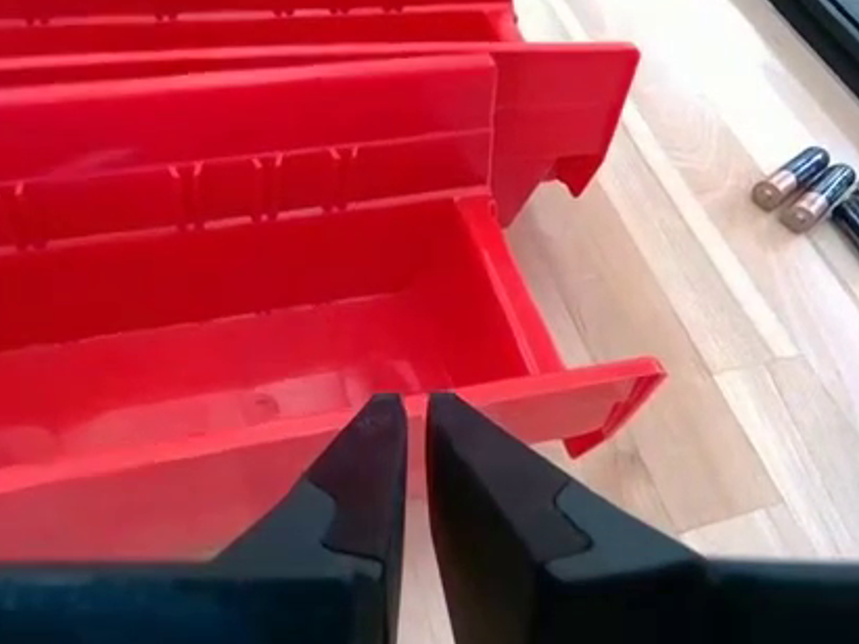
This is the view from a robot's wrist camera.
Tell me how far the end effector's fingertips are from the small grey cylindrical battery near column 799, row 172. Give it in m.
0.311m.
